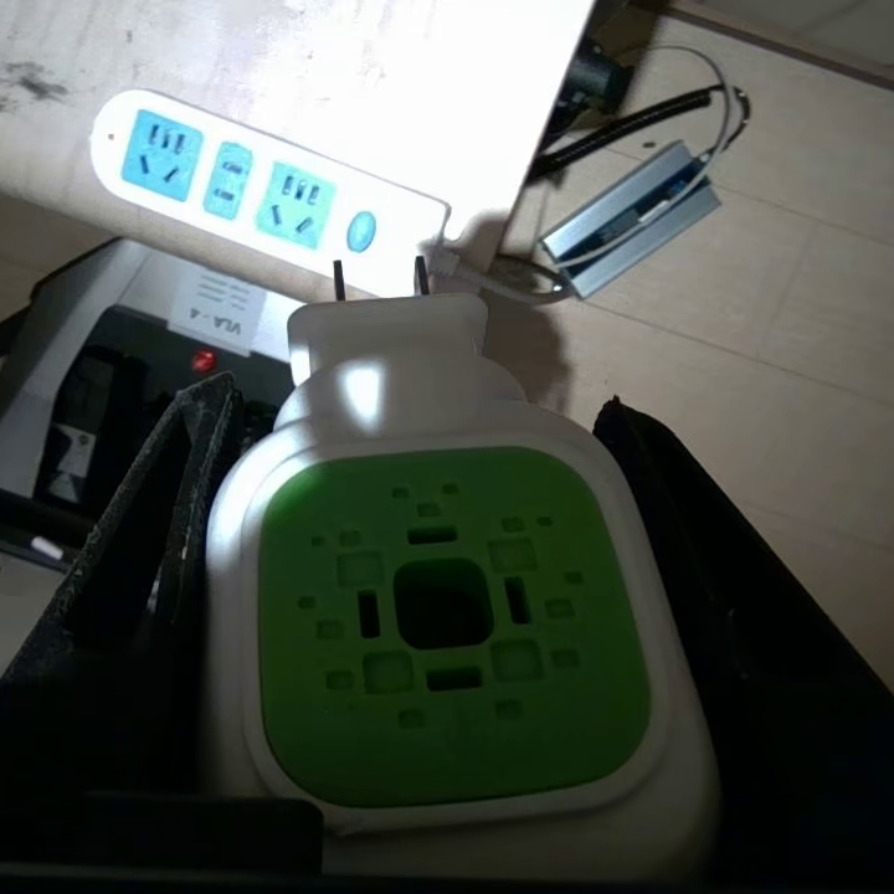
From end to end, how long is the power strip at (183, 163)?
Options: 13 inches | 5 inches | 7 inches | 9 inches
7 inches
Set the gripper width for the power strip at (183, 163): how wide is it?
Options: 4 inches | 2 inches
2 inches
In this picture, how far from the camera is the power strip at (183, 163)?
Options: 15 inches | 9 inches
15 inches
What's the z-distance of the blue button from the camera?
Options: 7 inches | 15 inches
15 inches
